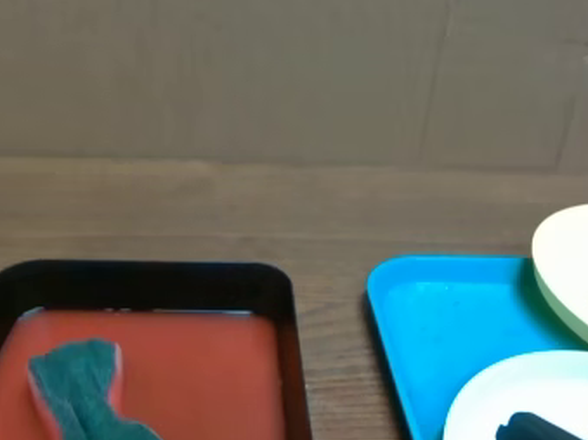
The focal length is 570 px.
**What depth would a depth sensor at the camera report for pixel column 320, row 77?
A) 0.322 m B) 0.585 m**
B

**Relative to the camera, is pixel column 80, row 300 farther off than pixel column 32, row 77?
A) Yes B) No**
B

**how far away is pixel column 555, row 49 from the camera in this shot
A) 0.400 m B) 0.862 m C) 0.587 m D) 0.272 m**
C

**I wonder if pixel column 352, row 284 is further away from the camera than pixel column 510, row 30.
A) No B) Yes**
A

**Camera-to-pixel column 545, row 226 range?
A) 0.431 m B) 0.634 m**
A

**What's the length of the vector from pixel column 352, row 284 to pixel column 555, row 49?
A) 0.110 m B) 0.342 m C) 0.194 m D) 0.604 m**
B

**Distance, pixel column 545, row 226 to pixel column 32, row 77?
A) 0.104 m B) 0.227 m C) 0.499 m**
C

